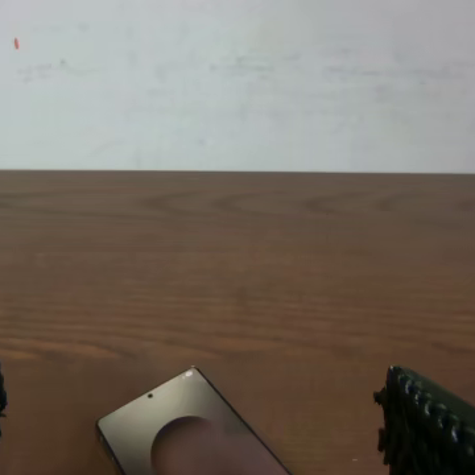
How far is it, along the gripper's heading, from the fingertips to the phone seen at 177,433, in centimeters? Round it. Approx. 11 centimeters.
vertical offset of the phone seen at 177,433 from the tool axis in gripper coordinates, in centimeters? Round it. It's 14 centimeters down.
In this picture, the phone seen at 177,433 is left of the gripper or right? For the phone seen at 177,433, it's left.
